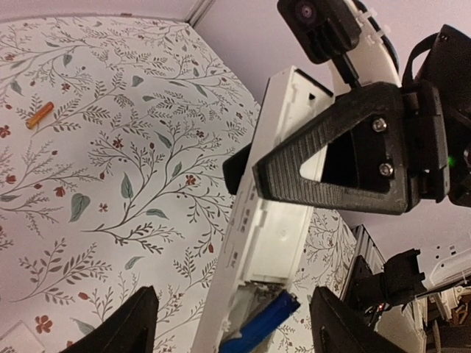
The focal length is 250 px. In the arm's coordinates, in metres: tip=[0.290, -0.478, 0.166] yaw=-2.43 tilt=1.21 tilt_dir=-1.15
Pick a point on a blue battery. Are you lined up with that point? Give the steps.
Blue battery: pixel (259, 323)
Where the gripper would land if lowered vertically: (234, 302)
Error right in the image ~ 0.007 m
Error up in the image ~ -0.009 m
Image right, in the arm's axes = (cos(yaw), sin(yaw)) = (cos(-2.43), sin(-2.43)) = (-0.757, -0.653)
Image up, in the arm's axes = (-sin(yaw), cos(yaw)) = (0.653, -0.757)
Move = error right * image right + error up * image up = 0.007 * (-0.757, -0.653) + (-0.009) * (0.653, -0.757) = (-0.011, 0.002) m
Goal = tip + move = (0.290, -0.478) + (-0.011, 0.002) = (0.279, -0.476) m
Distance to move = sqrt((-0.011)**2 + 0.002**2) = 0.011 m
Lined up (within 0.02 m)? 0.011 < 0.02, so yes
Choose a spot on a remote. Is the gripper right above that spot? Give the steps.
Remote: pixel (283, 103)
Where the gripper would land if lowered vertically: (234, 302)
Error right in the image ~ -0.012 m (measured parallel to the ground, though from here the point appears right of the landing spot)
Error up in the image ~ 0.067 m
Image right, in the arm's axes = (cos(yaw), sin(yaw)) = (cos(-2.43), sin(-2.43)) = (-0.757, -0.653)
Image up, in the arm's axes = (-sin(yaw), cos(yaw)) = (0.653, -0.757)
Move = error right * image right + error up * image up = -0.012 * (-0.757, -0.653) + 0.067 * (0.653, -0.757) = (0.053, -0.043) m
Goal = tip + move = (0.290, -0.478) + (0.053, -0.043) = (0.343, -0.521) m
Distance to move = sqrt(0.053**2 + (-0.043)**2) = 0.068 m
Lined up (within 0.02 m)? 0.068 >= 0.02, so no
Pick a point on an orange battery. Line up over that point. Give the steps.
Orange battery: pixel (40, 115)
Where the gripper would land if lowered vertically: (234, 302)
Error right in the image ~ -0.160 m
Error up in the image ~ 0.175 m
Image right, in the arm's axes = (cos(yaw), sin(yaw)) = (cos(-2.43), sin(-2.43)) = (-0.757, -0.653)
Image up, in the arm's axes = (-sin(yaw), cos(yaw)) = (0.653, -0.757)
Move = error right * image right + error up * image up = -0.160 * (-0.757, -0.653) + 0.175 * (0.653, -0.757) = (0.235, -0.028) m
Goal = tip + move = (0.290, -0.478) + (0.235, -0.028) = (0.525, -0.506) m
Distance to move = sqrt(0.235**2 + (-0.028)**2) = 0.237 m
Lined up already (within 0.02 m)? 0.237 >= 0.02, so no
